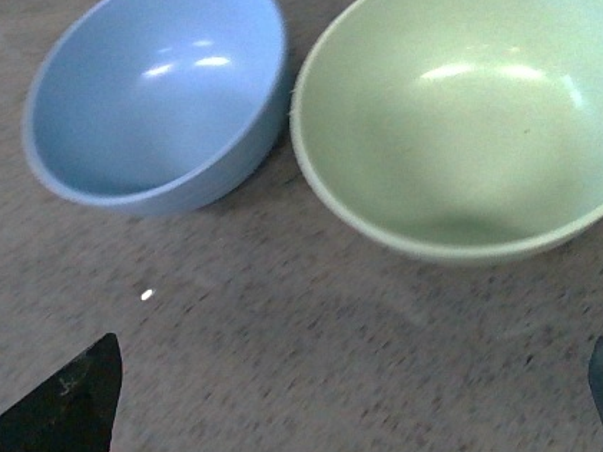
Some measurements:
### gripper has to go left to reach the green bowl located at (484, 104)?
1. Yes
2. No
2

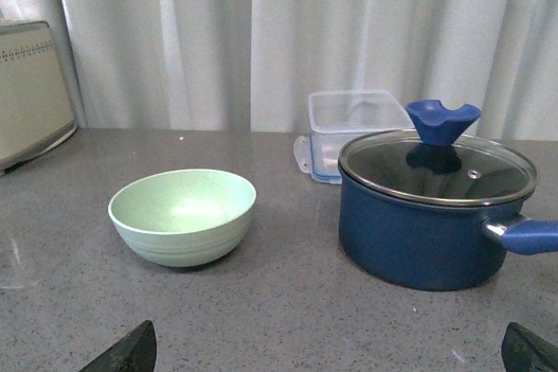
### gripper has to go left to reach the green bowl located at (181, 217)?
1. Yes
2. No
1

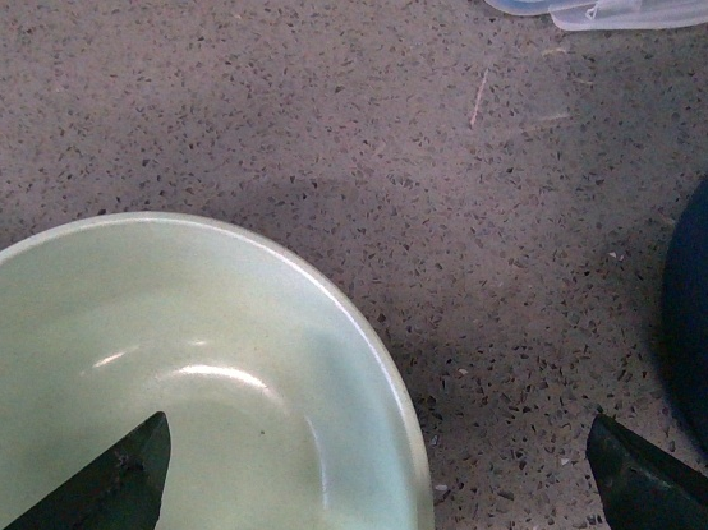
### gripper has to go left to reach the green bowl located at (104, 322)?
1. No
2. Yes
2

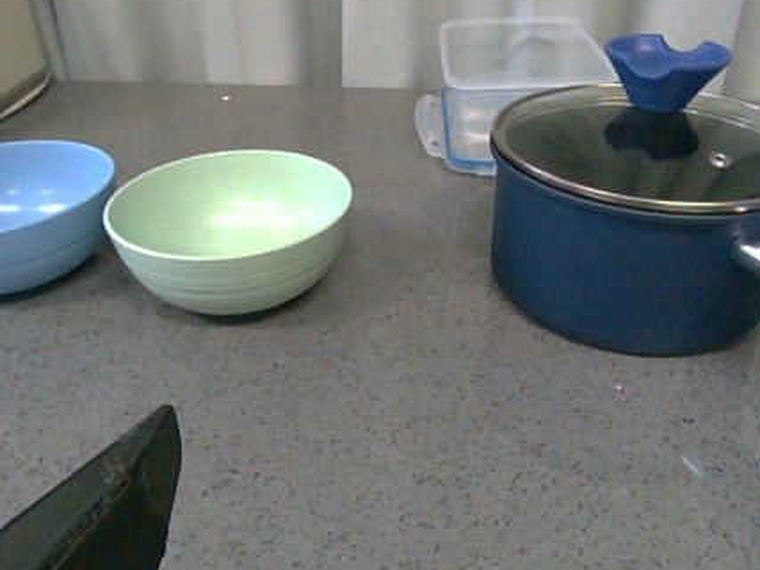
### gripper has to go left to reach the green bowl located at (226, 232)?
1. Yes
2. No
1

